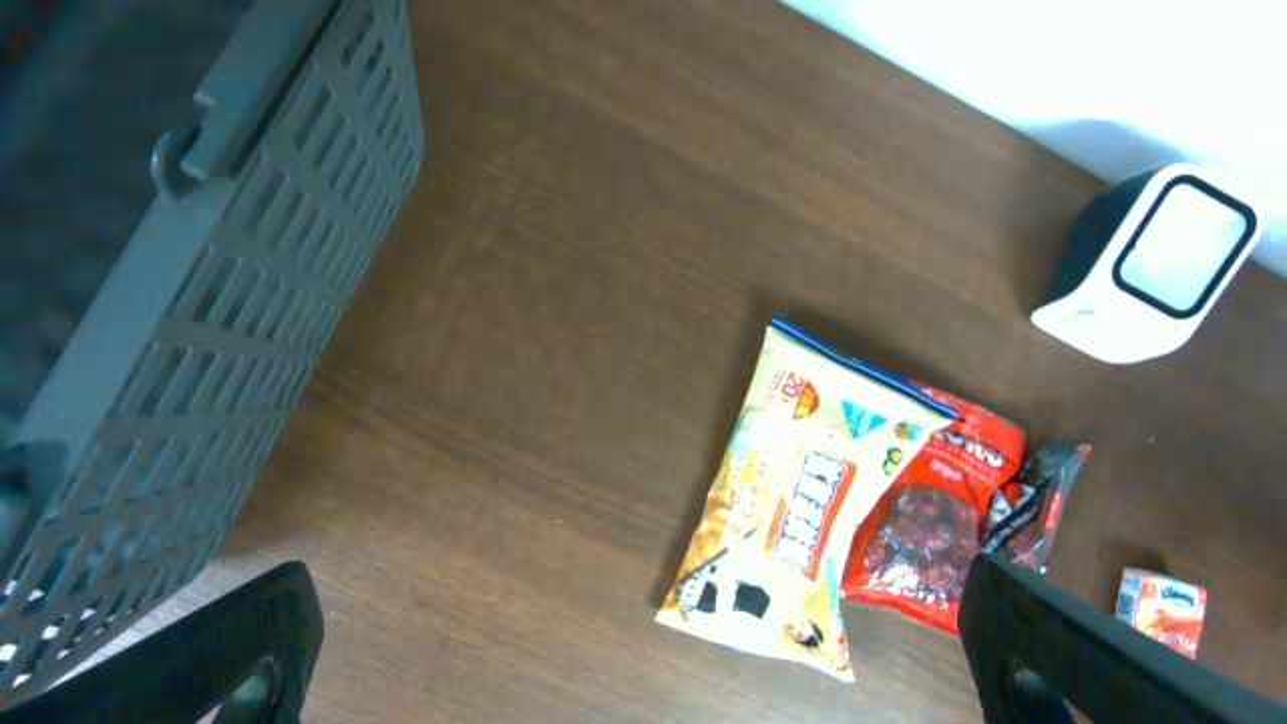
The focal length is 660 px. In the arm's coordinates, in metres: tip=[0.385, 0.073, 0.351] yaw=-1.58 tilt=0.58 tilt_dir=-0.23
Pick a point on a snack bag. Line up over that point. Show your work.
Snack bag: pixel (837, 421)
Going straight down, the gripper lands at: (570, 470)
Offset right in the picture ≈ 0.174 m
Offset up in the picture ≈ 0.035 m
Picture right, in the arm's axes = (cos(yaw), sin(yaw)) = (cos(-1.58), sin(-1.58)) = (-0.009, -1.000)
Picture up, in the arm's axes = (-sin(yaw), cos(yaw)) = (1.000, -0.009)
Move = offset right × picture right + offset up × picture up = 0.174 × (-0.009, -1.000) + 0.035 × (1.000, -0.009) = (0.033, -0.174) m
Goal = tip + move = (0.385, 0.073) + (0.033, -0.174) = (0.418, -0.101) m
Distance to move = √(0.033² + (-0.174)²) = 0.177 m
Already lined up (within 0.02 m)? 0.177 ≥ 0.02, so no
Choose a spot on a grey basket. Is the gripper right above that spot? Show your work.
Grey basket: pixel (181, 294)
Going straight down, the gripper lands at: (570, 470)
Offset right in the picture ≈ -0.137 m
Offset up in the picture ≈ 0.069 m
Picture right, in the arm's axes = (cos(yaw), sin(yaw)) = (cos(-1.58), sin(-1.58)) = (-0.009, -1.000)
Picture up, in the arm's axes = (-sin(yaw), cos(yaw)) = (1.000, -0.009)
Move = offset right × picture right + offset up × picture up = -0.137 × (-0.009, -1.000) + 0.069 × (1.000, -0.009) = (0.070, 0.136) m
Goal = tip + move = (0.385, 0.073) + (0.070, 0.136) = (0.455, 0.209) m
Distance to move = √(0.070² + 0.136²) = 0.153 m
Lined up (within 0.02 m)? 0.153 ≥ 0.02, so no
